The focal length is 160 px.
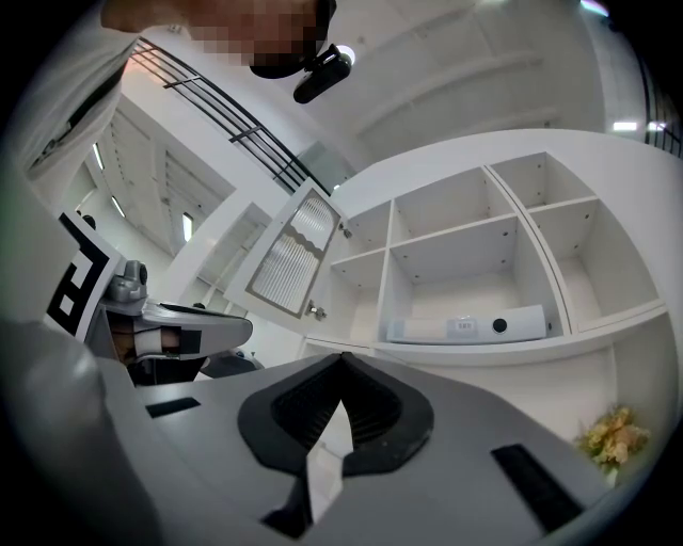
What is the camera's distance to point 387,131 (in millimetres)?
3253

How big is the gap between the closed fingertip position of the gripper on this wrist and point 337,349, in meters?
0.36

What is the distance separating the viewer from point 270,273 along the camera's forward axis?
19.59 inches

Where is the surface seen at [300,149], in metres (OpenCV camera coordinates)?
(-0.857, -2.576, 2.808)

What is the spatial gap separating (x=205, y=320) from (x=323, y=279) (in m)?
0.55

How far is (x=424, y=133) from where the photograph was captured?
3050 millimetres

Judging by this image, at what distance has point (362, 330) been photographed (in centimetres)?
68.7

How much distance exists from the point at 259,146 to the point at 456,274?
111.08 inches

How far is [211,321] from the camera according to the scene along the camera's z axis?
4.20 inches

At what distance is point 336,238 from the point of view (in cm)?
75.9

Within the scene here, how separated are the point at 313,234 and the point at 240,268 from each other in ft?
1.07

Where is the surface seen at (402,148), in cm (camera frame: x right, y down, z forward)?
(163.0, -334.8, 352.3)

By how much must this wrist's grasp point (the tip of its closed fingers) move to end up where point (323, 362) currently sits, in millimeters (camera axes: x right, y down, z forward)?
(-4, 2, -13)

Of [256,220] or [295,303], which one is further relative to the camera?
[256,220]

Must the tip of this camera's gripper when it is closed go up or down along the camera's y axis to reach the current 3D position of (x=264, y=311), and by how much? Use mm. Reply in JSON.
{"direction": "down", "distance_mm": 63}

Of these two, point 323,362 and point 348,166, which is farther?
point 348,166

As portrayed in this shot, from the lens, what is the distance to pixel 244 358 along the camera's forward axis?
67.2 centimetres

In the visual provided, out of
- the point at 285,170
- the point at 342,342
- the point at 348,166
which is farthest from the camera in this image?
the point at 348,166

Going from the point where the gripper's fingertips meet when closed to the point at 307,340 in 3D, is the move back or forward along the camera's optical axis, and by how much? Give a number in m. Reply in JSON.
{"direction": "forward", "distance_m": 0.419}

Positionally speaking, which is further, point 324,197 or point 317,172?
point 317,172

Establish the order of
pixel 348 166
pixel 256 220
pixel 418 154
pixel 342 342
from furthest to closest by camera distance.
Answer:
pixel 348 166 → pixel 256 220 → pixel 418 154 → pixel 342 342

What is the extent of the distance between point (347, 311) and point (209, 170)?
77.07 inches

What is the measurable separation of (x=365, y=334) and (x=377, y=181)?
154.7cm

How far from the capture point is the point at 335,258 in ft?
2.38

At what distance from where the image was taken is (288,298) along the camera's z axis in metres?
0.53

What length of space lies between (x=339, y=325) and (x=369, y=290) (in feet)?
0.75

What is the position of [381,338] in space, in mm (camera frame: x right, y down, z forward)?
(98, 160, 377)
